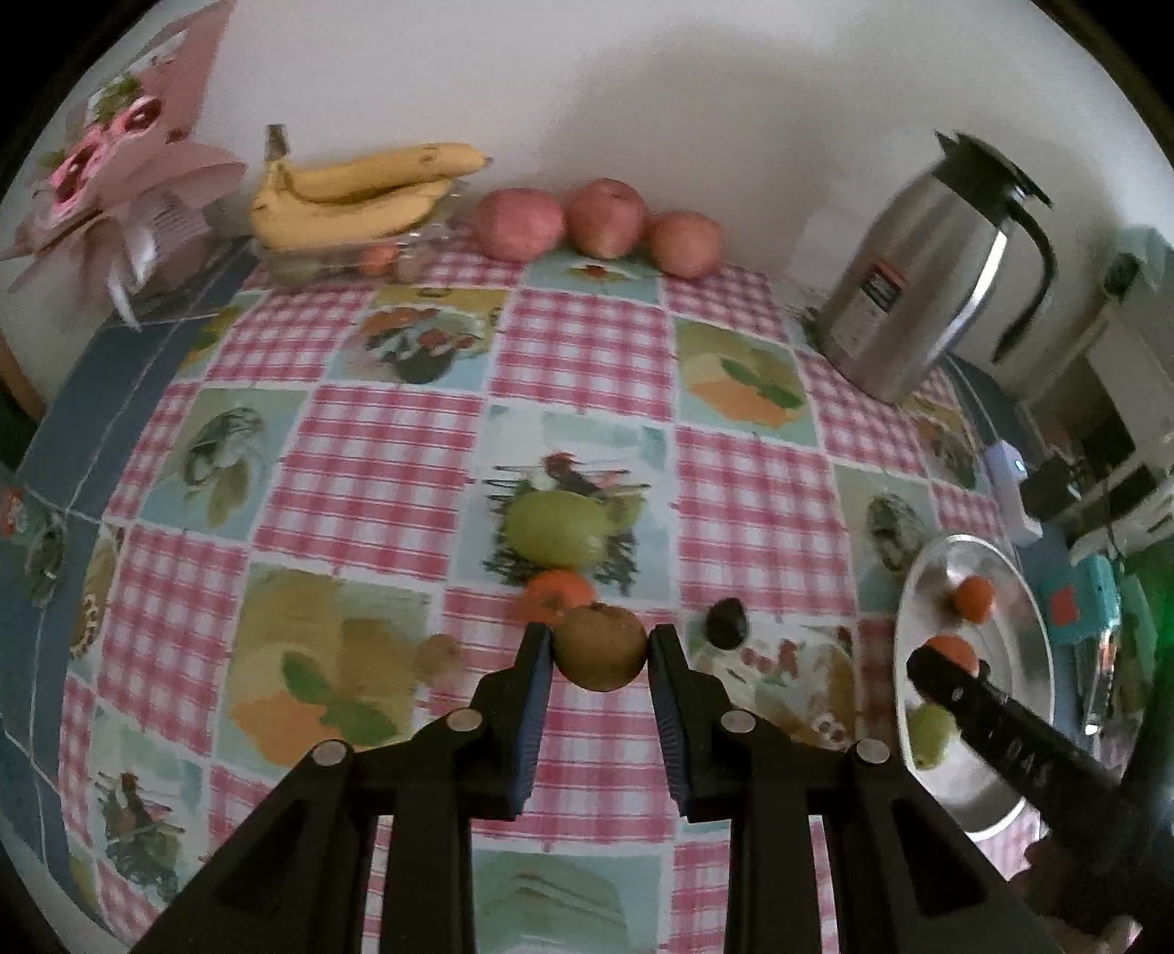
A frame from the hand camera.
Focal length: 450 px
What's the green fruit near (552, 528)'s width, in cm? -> 3.6 centimetres.
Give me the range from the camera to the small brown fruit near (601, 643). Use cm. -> 11.0 centimetres.
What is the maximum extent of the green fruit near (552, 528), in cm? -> 5.1 centimetres.
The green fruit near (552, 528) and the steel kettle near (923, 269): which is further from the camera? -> The steel kettle.
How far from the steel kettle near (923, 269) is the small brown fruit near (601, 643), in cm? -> 37.0 centimetres.
